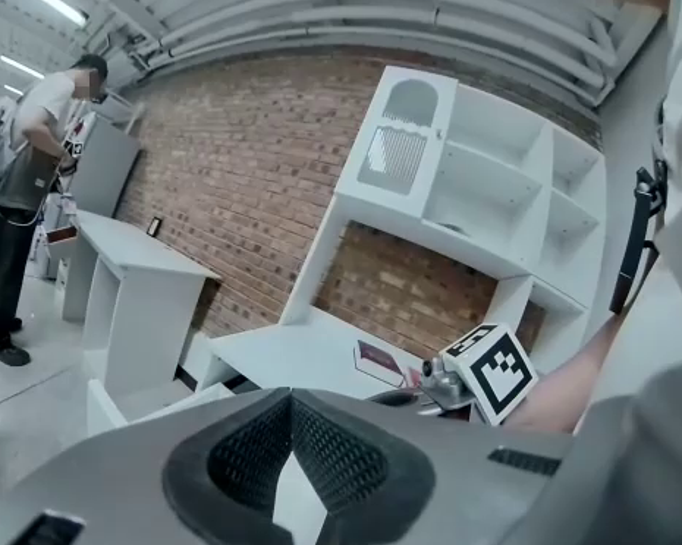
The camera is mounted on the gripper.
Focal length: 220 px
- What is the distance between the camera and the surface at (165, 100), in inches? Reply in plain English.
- Estimated at 59.6in.
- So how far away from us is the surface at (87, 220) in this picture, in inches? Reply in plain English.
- Looks like 30.8in.
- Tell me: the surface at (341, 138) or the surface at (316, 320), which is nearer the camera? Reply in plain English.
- The surface at (316, 320) is in front.
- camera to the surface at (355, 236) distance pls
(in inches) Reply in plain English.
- About 41.3in.
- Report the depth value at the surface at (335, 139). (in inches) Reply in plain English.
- 44.3in.
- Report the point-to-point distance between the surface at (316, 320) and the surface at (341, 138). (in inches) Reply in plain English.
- ~37.9in
